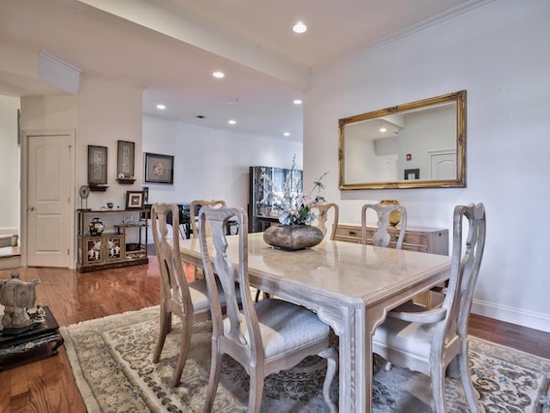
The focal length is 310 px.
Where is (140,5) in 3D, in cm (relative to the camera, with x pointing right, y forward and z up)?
(-119, 278, 179)

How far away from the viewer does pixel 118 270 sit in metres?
4.55

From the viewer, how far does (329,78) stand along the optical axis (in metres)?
4.16

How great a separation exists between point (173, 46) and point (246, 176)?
16.9 ft

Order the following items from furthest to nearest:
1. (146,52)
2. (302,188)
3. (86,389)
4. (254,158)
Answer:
(254,158) → (302,188) → (146,52) → (86,389)

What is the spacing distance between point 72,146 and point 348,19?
4.08 metres

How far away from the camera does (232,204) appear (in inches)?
322

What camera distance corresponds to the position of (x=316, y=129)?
14.2 feet

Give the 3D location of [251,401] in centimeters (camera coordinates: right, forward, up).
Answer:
(-10, 130, -82)

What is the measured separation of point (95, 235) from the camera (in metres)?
4.54

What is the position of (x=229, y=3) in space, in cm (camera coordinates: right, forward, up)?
(-43, 291, 191)

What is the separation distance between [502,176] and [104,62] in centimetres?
477

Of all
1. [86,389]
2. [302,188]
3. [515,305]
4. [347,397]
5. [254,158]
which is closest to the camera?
[347,397]

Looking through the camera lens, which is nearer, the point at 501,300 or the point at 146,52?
the point at 501,300

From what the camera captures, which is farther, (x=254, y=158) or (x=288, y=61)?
(x=254, y=158)

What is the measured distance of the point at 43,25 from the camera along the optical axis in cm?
327

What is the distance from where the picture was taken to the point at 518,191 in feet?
8.57

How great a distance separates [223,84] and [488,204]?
3890 millimetres

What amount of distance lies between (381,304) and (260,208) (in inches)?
267

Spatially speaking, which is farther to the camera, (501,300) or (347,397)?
(501,300)

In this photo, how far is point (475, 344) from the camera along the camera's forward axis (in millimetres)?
2216

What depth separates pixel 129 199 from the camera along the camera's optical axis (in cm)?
492

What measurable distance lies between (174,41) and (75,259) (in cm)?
345
